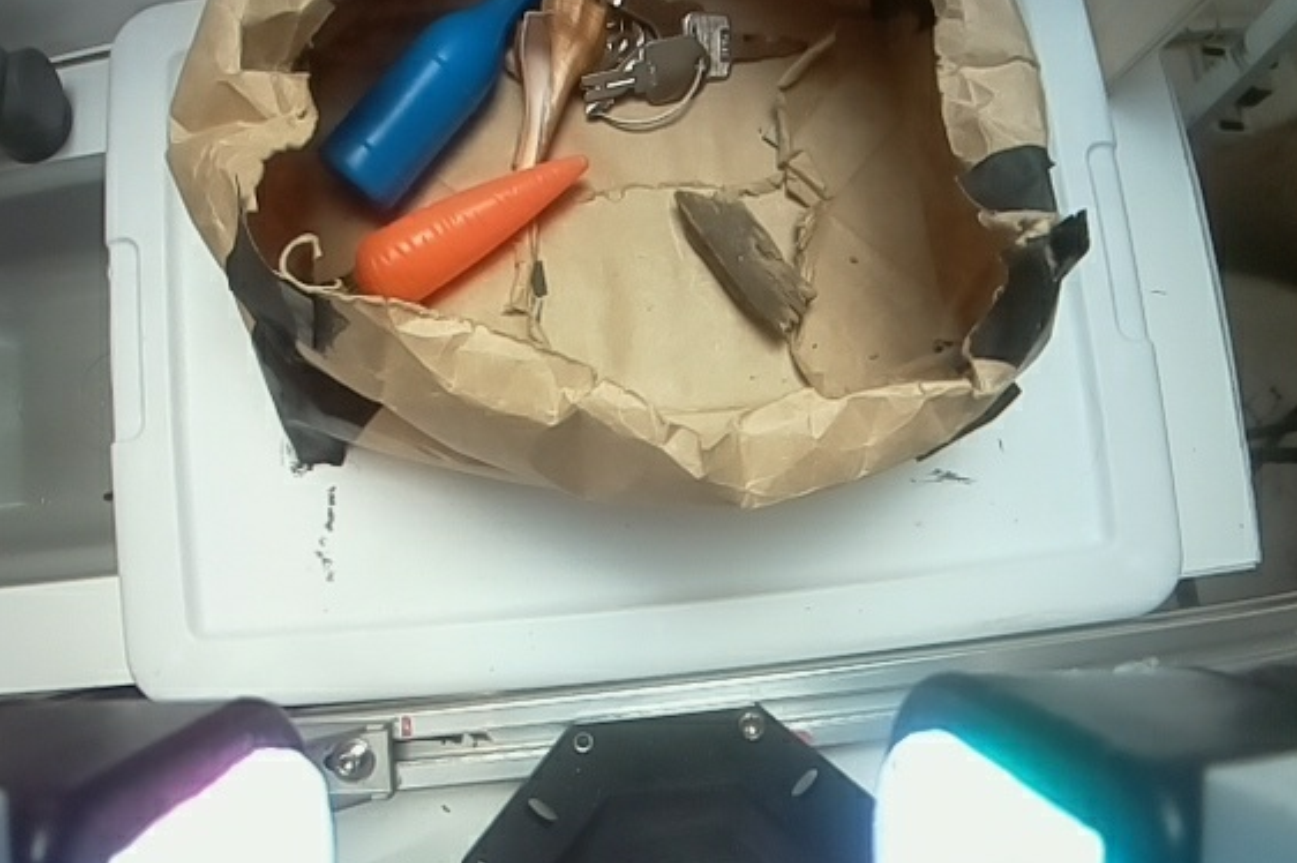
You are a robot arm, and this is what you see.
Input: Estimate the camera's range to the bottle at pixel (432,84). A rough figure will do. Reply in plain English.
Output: Along the camera's viewing axis, the bottle at pixel (432,84) is 29 centimeters out.
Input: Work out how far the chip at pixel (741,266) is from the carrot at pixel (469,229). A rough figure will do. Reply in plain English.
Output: From the chip at pixel (741,266) to the carrot at pixel (469,229) it is 10 centimeters.
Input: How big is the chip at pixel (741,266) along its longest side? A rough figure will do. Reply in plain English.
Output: The estimate for the length of the chip at pixel (741,266) is 7 centimeters.
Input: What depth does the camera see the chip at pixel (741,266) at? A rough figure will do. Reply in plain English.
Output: The range from the camera to the chip at pixel (741,266) is 29 centimeters.
